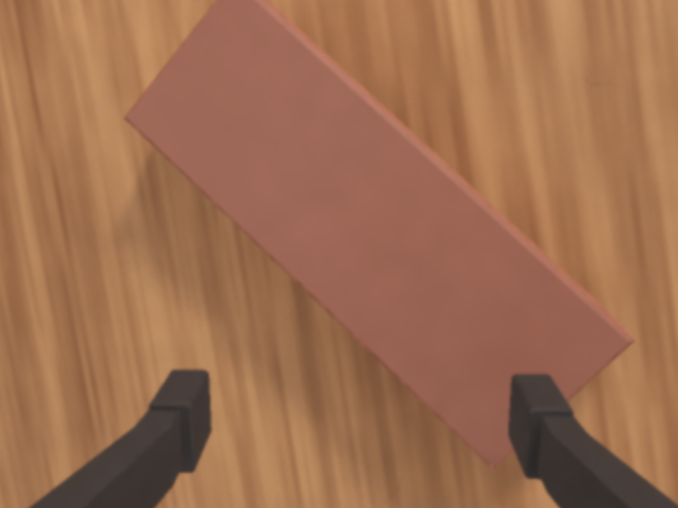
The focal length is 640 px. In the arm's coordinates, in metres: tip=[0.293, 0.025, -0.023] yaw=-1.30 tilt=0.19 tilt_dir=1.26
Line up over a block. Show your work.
Block: pixel (370, 220)
Going straight down, the gripper lands at: (385, 341)
Gap right in the picture ≈ -0.001 m
Gap up in the picture ≈ 0.034 m
Picture right, in the arm's axes = (cos(yaw), sin(yaw)) = (cos(-1.30), sin(-1.30)) = (0.267, -0.964)
Picture up, in the arm's axes = (-sin(yaw), cos(yaw)) = (0.964, 0.267)
Move = gap right * picture right + gap up * picture up = -0.001 * (0.267, -0.964) + 0.034 * (0.964, 0.267) = (0.033, 0.010) m
New position = tip + move = (0.293, 0.025) + (0.033, 0.010) = (0.326, 0.035) m
Length of the move = sqrt(0.033^2 + 0.010^2) = 0.034 m
Lined up already (within 0.02 m)? 0.034 >= 0.02, so no
